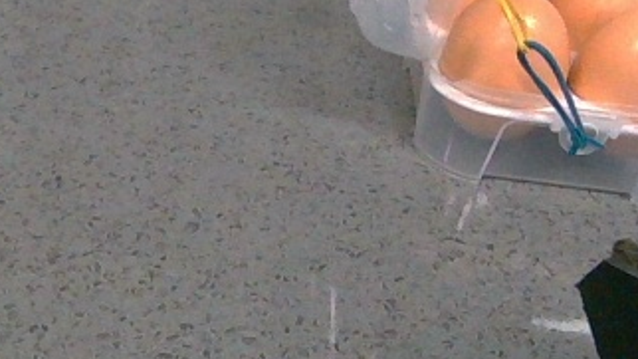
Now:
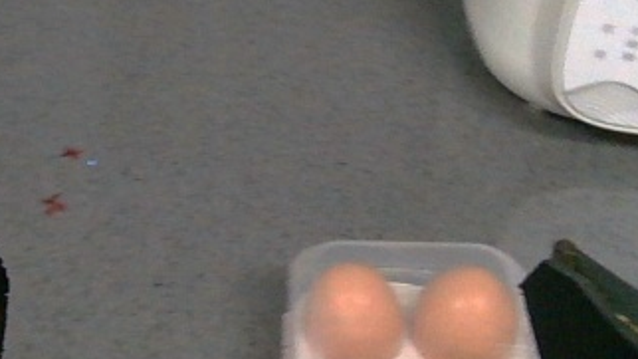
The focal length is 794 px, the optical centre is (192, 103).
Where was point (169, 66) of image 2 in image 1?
out of view
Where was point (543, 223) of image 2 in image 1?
out of view
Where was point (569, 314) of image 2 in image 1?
on the gripper
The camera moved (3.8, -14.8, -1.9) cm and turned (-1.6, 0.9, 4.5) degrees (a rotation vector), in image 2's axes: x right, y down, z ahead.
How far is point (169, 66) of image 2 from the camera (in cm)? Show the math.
In image 1: out of view, so can't triangulate
Depth ≈ 58.0 cm
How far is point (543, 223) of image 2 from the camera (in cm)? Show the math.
In image 1: out of view, so can't triangulate
Depth ≈ 43.9 cm
